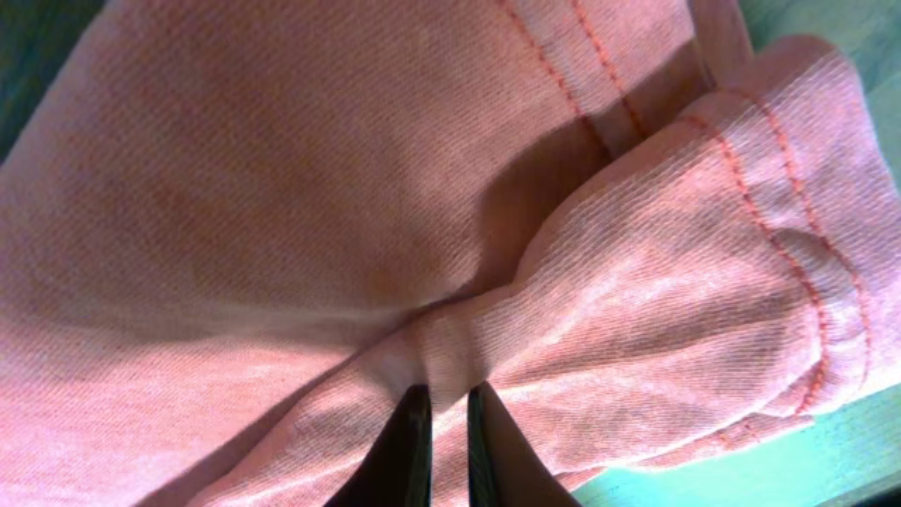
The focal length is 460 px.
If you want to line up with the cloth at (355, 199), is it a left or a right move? left
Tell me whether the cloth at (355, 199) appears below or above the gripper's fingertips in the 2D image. above
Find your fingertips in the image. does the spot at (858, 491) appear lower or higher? lower
